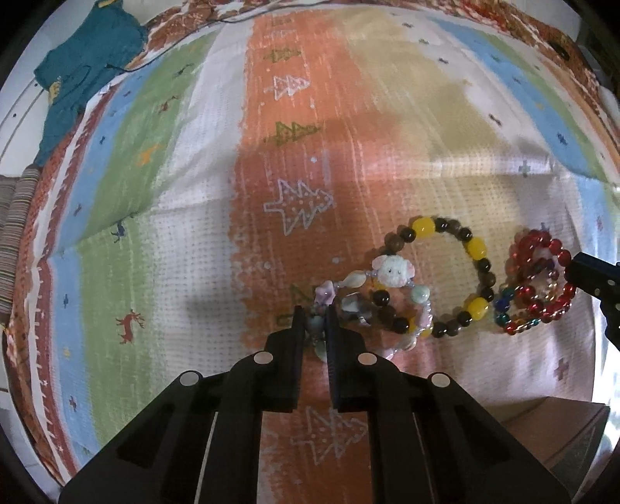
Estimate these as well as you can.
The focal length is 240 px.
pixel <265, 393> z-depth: 66 millimeters
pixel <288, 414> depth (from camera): 107 millimeters
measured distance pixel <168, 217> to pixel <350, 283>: 132 millimeters
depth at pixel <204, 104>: 184 millimeters
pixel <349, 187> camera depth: 146 millimeters
